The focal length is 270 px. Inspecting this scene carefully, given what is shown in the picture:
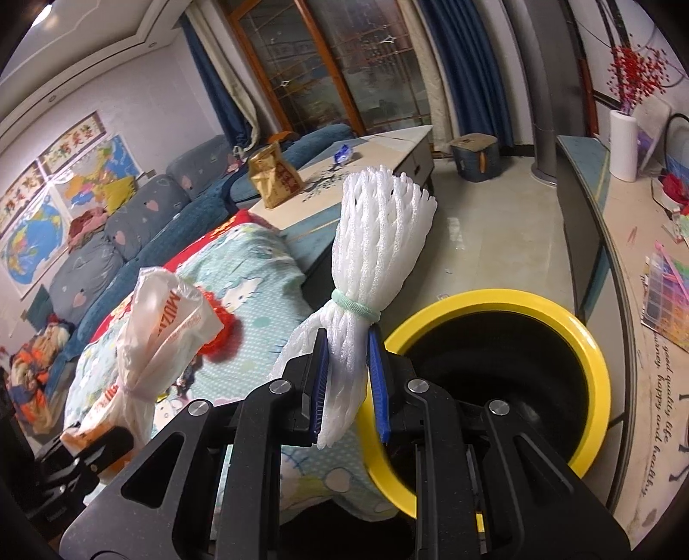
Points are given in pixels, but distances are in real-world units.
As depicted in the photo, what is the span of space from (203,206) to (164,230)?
1.354ft

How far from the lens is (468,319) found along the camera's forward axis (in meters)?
0.30

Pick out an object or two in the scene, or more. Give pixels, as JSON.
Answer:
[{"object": "yellow-rimmed black bin", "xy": [594, 351]}, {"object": "banded white foam net", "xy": [374, 250]}]

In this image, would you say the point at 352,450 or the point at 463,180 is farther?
the point at 463,180

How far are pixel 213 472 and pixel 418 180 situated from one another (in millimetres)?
1354

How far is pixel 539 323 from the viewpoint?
0.24 m

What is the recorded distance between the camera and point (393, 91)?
1853 millimetres

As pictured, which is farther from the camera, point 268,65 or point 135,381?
point 268,65

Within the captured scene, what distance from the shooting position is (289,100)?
2.30 m

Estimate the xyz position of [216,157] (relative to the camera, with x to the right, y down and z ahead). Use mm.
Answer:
(-1473, -1351, 2605)

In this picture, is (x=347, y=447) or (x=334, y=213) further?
(x=334, y=213)

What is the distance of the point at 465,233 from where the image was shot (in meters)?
1.15

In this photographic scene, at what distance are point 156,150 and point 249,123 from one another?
4.085 feet

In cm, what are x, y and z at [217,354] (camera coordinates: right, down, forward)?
(-16.1, 10.2, 30.1)

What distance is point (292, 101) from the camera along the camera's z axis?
228.9cm

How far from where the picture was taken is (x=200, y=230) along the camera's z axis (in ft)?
6.31

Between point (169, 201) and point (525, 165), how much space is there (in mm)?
3147

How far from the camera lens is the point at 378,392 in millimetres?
77
